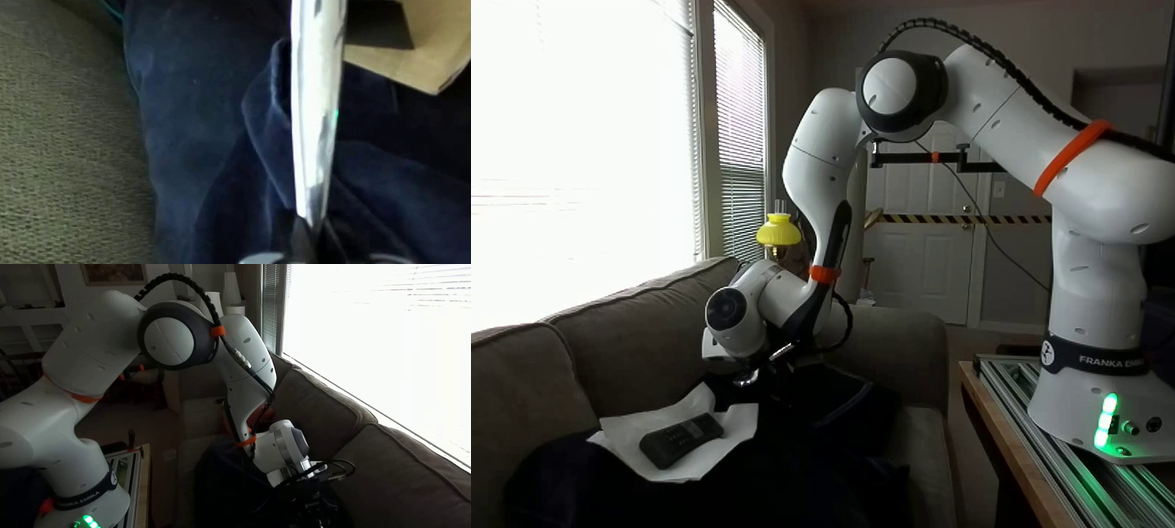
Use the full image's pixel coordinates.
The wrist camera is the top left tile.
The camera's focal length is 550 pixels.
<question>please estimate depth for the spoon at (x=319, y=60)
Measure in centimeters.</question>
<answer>15 cm</answer>
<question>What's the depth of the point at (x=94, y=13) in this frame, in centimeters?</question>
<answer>43 cm</answer>
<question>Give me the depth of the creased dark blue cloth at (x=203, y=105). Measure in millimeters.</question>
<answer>270 mm</answer>
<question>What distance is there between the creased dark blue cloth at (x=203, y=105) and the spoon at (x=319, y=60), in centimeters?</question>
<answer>12 cm</answer>
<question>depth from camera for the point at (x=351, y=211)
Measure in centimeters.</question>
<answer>18 cm</answer>
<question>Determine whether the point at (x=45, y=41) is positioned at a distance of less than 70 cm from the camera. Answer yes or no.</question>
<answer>yes</answer>
